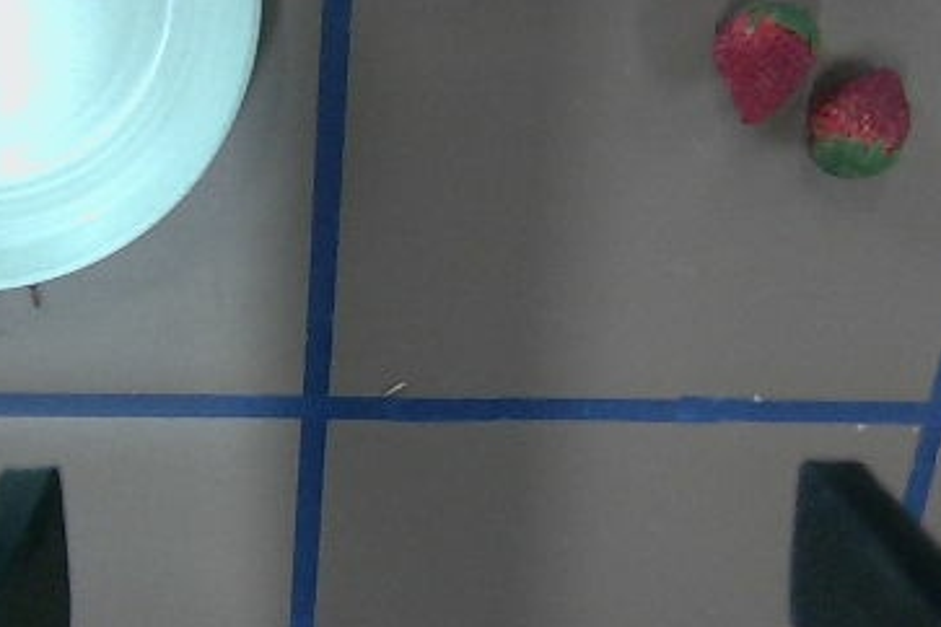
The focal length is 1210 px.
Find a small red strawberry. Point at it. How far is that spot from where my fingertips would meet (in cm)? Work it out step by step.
Where the fingertips would meet: pixel (427, 489), depth ≈ 15.9 cm
Small red strawberry: pixel (766, 45), depth ≈ 38.2 cm
Forward = object depth − fingertip depth = 38.2 − 15.9 = 22.3 cm
Right of the fingertips ≈ 12.3 cm
Down from the fingertips ≈ -8.6 cm
Total distance = √(forward² + right² + down²) = √(22.3² + 12.3² + (-8.6)²) = 26.9 cm
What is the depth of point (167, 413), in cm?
44.8
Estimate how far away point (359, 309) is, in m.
0.44
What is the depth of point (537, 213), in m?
0.43
